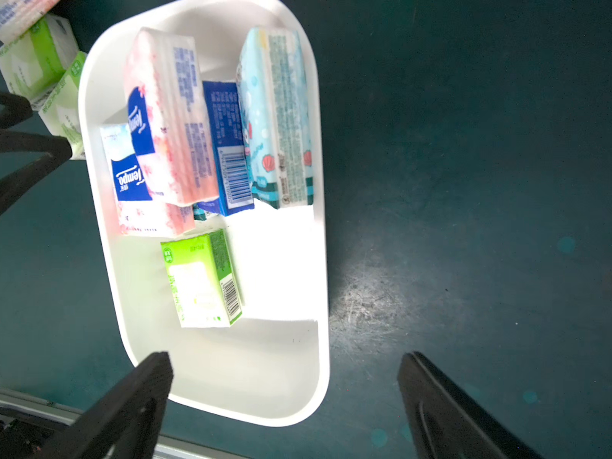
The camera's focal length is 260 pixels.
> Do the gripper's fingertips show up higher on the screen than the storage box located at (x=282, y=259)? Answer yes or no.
No.
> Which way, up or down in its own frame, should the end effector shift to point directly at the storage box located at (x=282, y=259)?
It's down.
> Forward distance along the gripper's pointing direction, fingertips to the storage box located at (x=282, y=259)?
Close to 125 mm.
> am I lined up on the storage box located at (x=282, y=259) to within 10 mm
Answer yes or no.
no
